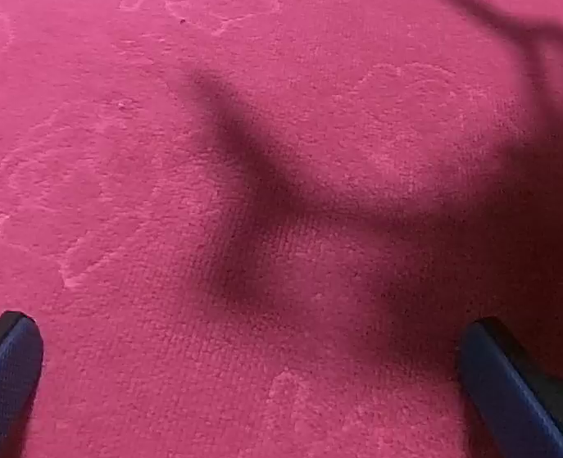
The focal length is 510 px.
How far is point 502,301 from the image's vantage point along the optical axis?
12.5 centimetres

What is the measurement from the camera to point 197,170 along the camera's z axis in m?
0.140

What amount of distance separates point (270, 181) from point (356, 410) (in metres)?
0.065

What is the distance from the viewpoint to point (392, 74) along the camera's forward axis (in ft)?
0.545

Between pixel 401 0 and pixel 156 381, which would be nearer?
pixel 156 381

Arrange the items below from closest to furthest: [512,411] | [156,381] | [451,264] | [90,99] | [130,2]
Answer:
[512,411], [156,381], [451,264], [90,99], [130,2]

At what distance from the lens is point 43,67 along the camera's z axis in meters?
0.159

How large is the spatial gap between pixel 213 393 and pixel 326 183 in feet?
0.213

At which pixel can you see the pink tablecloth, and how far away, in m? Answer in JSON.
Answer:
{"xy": [256, 107], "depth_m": 0.154}

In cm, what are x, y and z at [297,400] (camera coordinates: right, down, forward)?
(0.4, 3.9, 11.0)

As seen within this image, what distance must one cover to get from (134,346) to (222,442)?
0.099ft

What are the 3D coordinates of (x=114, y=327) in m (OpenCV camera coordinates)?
(-0.039, 0.024, 0.115)

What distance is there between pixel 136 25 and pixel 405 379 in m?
0.151

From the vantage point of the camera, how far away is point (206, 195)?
0.447ft

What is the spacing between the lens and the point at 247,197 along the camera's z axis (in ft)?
0.448

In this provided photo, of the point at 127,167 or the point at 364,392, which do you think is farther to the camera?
the point at 127,167

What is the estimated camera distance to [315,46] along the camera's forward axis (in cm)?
17.1

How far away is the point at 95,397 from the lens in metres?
0.106
